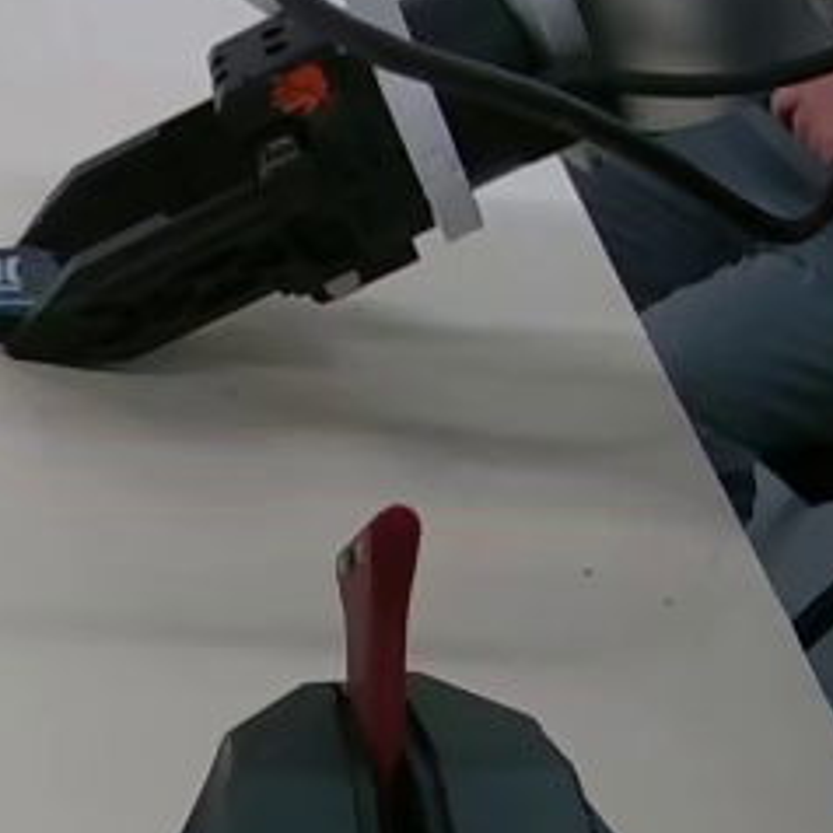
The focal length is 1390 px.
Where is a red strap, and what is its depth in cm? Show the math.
Location: (379, 565)
Opposite edges: (365, 739), (382, 512)
Size in the image = √((382 − 365)² + (739 − 512)²) = 228 px
Actual size ≈ 1.4 cm
Distance = focal length × actual size / size in the image = 1390 × 1.4 / 228 = 8.5 cm
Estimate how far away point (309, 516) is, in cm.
28.7
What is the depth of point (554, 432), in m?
0.328
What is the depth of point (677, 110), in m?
0.305
